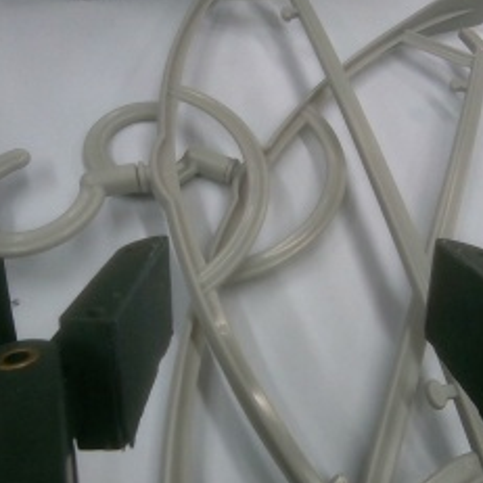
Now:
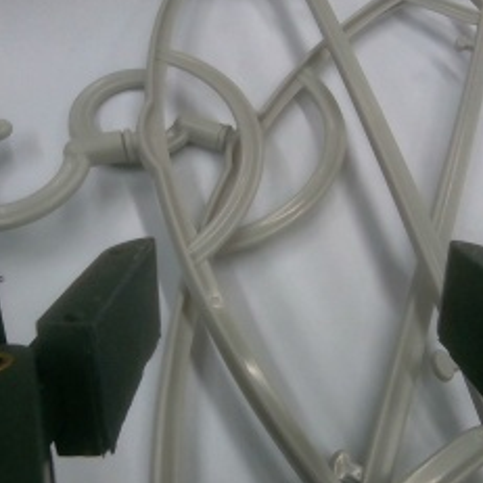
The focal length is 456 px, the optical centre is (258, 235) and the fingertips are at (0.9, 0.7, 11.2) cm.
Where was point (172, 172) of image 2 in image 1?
[181, 201]
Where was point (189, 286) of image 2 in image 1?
[197, 313]
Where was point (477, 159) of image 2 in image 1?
[470, 195]
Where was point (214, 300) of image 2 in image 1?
[221, 327]
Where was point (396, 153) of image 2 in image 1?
[392, 186]
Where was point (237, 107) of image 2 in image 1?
[243, 141]
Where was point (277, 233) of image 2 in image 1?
[280, 264]
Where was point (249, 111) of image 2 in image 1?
[255, 145]
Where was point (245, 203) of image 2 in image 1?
[251, 235]
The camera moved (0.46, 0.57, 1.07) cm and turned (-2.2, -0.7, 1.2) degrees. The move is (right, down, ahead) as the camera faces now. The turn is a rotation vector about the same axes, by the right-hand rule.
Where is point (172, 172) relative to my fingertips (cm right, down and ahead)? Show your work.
Match in image 1: (181, 201)
Lens distortion: small
Corrected for the turn = (181, 201) rotated by (2.2, 0.7, -1.2) degrees = (186, 185)
Parallax in x = 186 - 172 = 14 px
Pixels from centre = 186 - 258 = -72 px
Depth = (focal length · move right - pixels from centre · move ahead) / parallax = (456 · 0.46 - (-72) · 1.07) / 14 = (209.76 - (-77.04)) / 14 = 286.8 / 14 = 20.5 cm
Right of the camera = (x - centre x) · depth / focal length = (172 - 258) · 20.5 / 456 = -3.9 cm
Down from the camera = (y - centre y) · depth / focal length = (172 - 235) · 20.5 / 456 = -2.8 cm
Offset = (right, down, depth) - fingertips = (-3.9, -2.8, 20.5) - (0.9, 0.7, 11.2) = (-4.8, -3.5, 9.3) cm
Would closing now pinch that exact spot? no
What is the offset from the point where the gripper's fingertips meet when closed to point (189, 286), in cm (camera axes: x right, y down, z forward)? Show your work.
Match in image 1: (197, 313)
Lens distortion: small
Corrected for the turn = (197, 313) rotated by (2.2, 0.7, -1.2) degrees = (204, 296)
Parallax in x = 204 - 189 = 15 px
Pixels from centre = 204 - 258 = -54 px
Depth = (focal length · move right - pixels from centre · move ahead) / parallax = (456 · 0.46 - (-54) · 1.07) / 15 = (209.76 - (-57.78)) / 15 = 267.54 / 15 = 17.8 cm
Right of the camera = (x - centre x) · depth / focal length = (189 - 258) · 17.8 / 456 = -2.7 cm
Down from the camera = (y - centre y) · depth / focal length = (286 - 235) · 17.8 / 456 = 2.0 cm
Offset = (right, down, depth) - fingertips = (-2.7, 2.0, 17.8) - (0.9, 0.7, 11.2) = (-3.6, 1.3, 6.6) cm
Would closing now pinch that exact spot? no
